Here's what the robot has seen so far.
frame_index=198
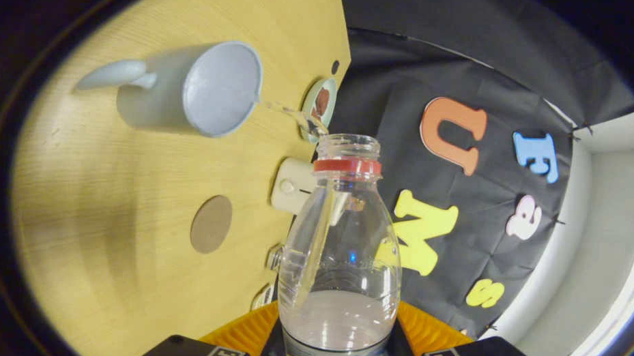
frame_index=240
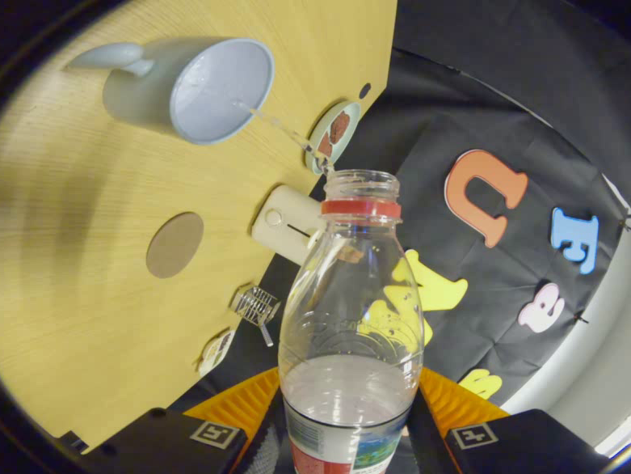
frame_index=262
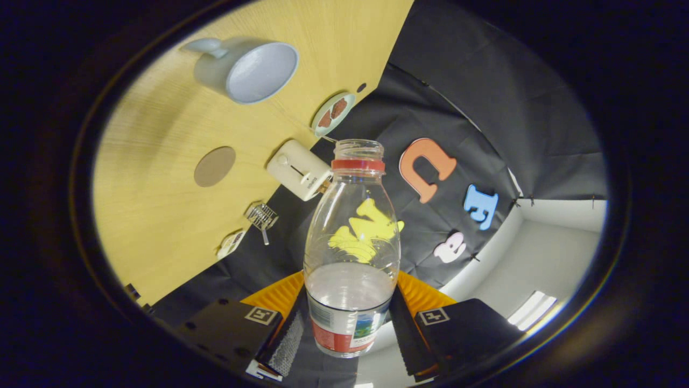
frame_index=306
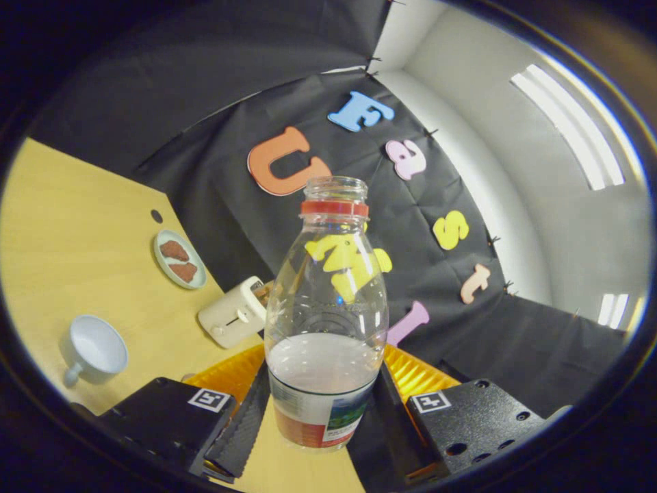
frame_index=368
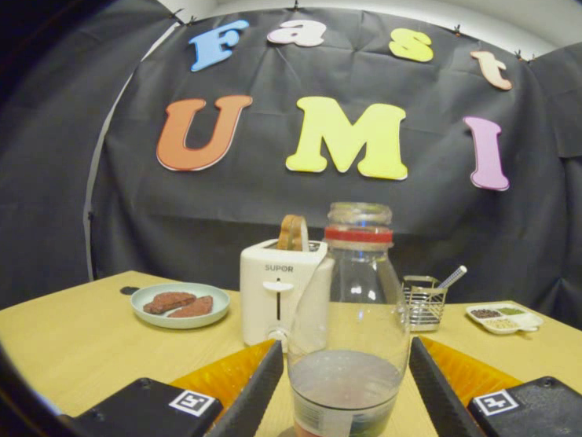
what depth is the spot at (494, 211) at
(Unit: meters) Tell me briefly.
Around 0.605 meters.

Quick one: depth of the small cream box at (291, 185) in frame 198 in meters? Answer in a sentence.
The depth is 0.461 meters.

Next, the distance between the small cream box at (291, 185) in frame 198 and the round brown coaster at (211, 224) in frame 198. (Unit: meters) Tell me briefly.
About 0.195 meters, straight-line.

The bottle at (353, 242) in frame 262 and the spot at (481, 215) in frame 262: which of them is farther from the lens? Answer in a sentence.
The spot at (481, 215) in frame 262 lies farther out.

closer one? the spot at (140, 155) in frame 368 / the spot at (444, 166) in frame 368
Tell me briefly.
The spot at (444, 166) in frame 368.

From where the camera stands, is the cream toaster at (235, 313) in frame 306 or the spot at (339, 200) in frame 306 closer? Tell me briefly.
Closer: the spot at (339, 200) in frame 306

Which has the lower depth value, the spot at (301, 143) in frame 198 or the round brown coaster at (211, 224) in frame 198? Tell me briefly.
The round brown coaster at (211, 224) in frame 198, it seems.

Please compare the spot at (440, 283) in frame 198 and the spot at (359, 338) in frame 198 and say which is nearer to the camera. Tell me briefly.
The spot at (359, 338) in frame 198, it seems.

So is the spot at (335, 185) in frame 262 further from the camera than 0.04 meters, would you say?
Yes.

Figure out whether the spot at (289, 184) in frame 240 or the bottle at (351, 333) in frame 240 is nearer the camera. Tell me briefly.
Should be the bottle at (351, 333) in frame 240.

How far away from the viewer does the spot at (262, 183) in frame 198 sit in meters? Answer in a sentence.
I'd estimate 0.447 meters.

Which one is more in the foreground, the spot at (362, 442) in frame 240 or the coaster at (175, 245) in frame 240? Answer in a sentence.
The spot at (362, 442) in frame 240 sits closer.

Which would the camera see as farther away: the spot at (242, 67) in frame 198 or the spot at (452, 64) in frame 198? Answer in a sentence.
The spot at (452, 64) in frame 198 is further.

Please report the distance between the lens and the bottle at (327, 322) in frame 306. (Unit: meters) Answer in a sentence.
It's roughly 0.086 meters from the lens.

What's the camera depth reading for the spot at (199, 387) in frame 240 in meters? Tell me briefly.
Depth: 0.928 meters.

